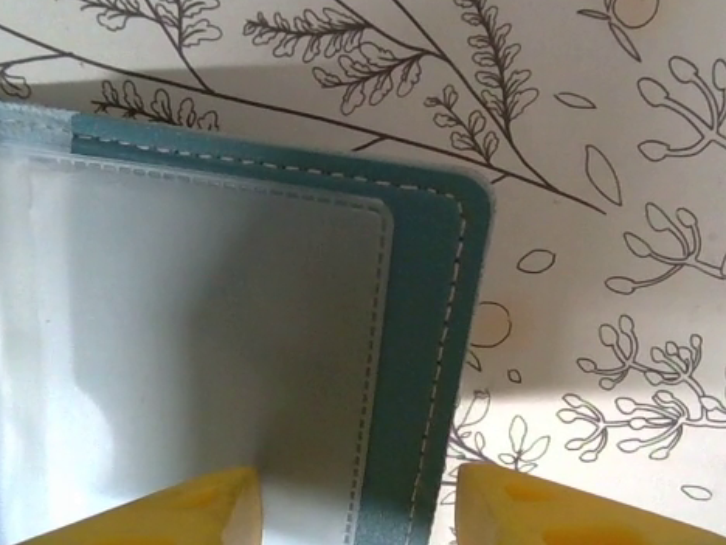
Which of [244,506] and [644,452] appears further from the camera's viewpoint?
[644,452]

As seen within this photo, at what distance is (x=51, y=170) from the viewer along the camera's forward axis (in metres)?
0.09

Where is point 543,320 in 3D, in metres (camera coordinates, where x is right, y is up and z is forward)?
(0.031, -0.008, 0.106)

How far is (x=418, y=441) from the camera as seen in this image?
0.10 meters

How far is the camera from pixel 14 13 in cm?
8.3

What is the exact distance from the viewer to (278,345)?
0.311 feet

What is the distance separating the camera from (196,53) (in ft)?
0.28

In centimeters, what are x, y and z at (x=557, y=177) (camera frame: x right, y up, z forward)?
(3.1, 1.5, 9.7)

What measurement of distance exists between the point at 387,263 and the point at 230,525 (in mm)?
41

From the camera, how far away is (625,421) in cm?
11.4

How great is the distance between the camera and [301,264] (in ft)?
0.29

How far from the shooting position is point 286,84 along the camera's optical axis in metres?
0.09

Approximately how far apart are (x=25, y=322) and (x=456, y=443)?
77 millimetres

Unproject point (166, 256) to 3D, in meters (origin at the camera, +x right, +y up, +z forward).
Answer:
(-0.029, 0.002, 0.090)

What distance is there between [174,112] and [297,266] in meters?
0.03

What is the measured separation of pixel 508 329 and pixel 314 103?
50 mm

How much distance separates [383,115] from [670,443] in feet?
0.27

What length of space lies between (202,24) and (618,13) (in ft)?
0.20

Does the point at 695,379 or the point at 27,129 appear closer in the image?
the point at 27,129

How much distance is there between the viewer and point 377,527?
10.6cm

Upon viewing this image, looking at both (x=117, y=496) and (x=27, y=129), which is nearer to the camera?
(x=27, y=129)
